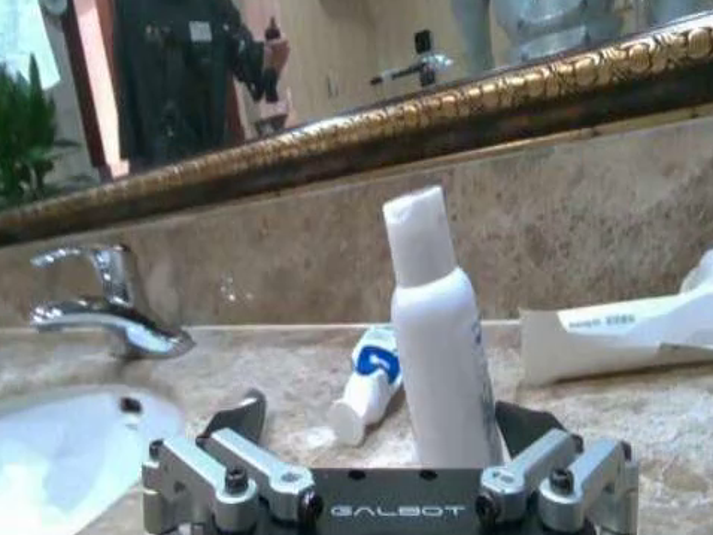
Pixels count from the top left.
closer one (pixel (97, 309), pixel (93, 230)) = pixel (97, 309)
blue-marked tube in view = Yes.
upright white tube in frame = Yes.
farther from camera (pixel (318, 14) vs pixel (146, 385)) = pixel (318, 14)
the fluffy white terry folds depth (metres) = No fluffy white terry folds in this image.
